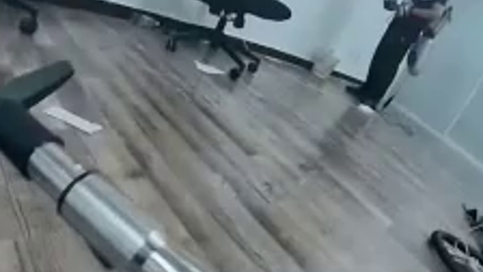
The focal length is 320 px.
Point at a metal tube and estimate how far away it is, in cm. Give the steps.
Pixel: (147, 245)
Edge pixels: (110, 266), (150, 221)
Size in pixels = √((150 - 110)² + (266 - 221)²) = 60 px
True size ≈ 3.4 cm
Depth = focal length · true size / size in pixels = 320 · 3.4 / 60 = 18.1 cm
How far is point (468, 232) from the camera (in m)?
1.364
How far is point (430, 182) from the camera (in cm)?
177.3
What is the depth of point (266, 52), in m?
2.968
